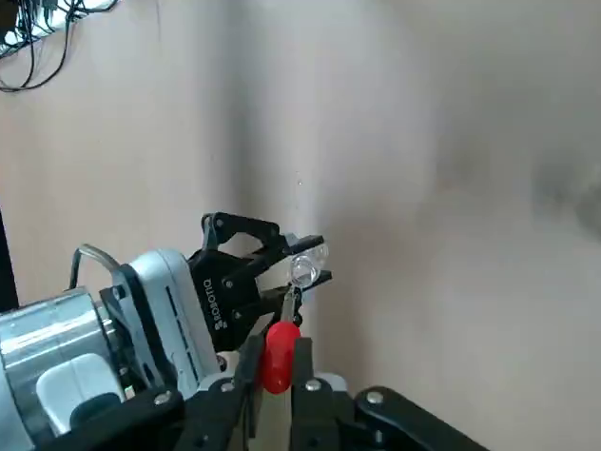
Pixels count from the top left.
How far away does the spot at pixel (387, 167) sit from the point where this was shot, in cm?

approx. 44.7 cm

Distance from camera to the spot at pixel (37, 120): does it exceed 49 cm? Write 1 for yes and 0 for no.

1

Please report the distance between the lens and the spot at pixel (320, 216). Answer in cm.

approx. 50.9 cm

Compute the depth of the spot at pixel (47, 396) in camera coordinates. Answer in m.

approx. 0.189 m

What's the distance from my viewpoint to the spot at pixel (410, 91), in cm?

approx. 41.7 cm

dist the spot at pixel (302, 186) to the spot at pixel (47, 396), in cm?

approx. 38.3 cm

